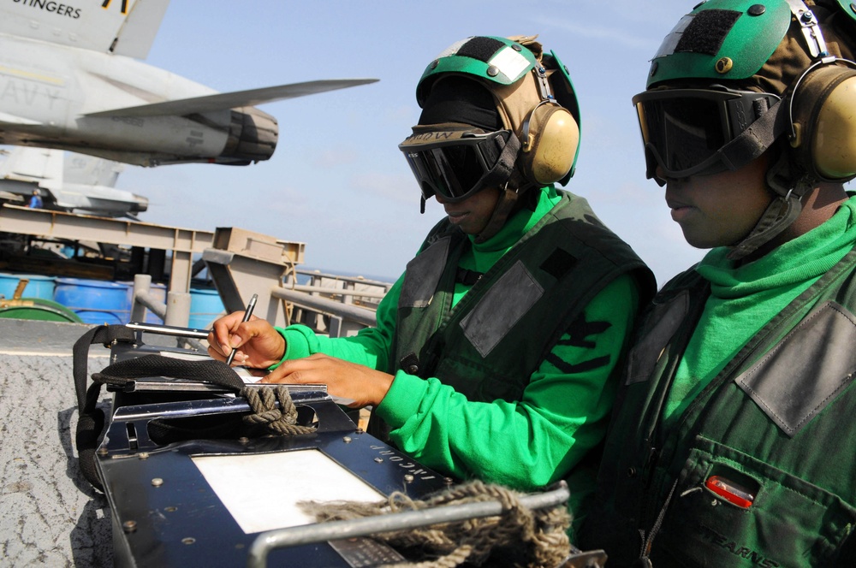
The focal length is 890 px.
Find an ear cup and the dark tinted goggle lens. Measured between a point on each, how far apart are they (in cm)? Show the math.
Ear cup: at (548, 144), depth: about 130.7 cm
Dark tinted goggle lens: at (693, 127), depth: about 110.2 cm
Difference across the image: about 15.4 cm
Depth difference = 130.7 - 110.2 = 20.5 cm
Total distance = sqrt(difference across the image^2 + depth difference^2) = sqrt(15.4^2 + 20.5^2) = 25.6 cm
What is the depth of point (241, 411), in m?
0.995
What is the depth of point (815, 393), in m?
0.982
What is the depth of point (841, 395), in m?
0.974
